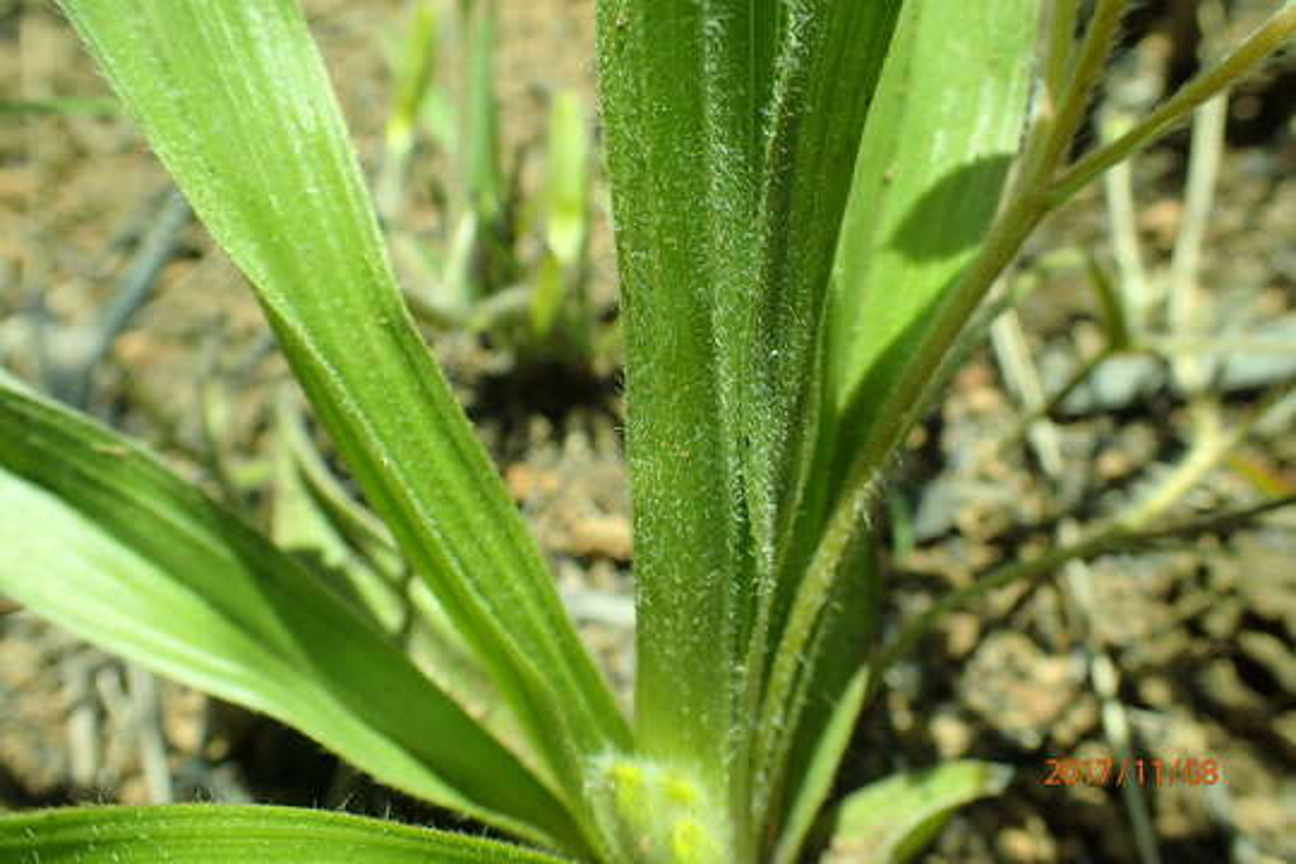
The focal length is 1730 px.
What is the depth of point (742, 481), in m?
0.228
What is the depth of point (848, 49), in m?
0.206
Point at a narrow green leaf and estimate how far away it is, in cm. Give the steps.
Position in the image: (567, 181)
Endpoints: (567, 92), (567, 270)
Size in pixels = 270 − 92 = 178 px
Actual size ≈ 3.2 cm
Depth = focal length × actual size / size in pixels = 1730 × 3.2 / 178 = 31.1 cm
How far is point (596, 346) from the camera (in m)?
0.350
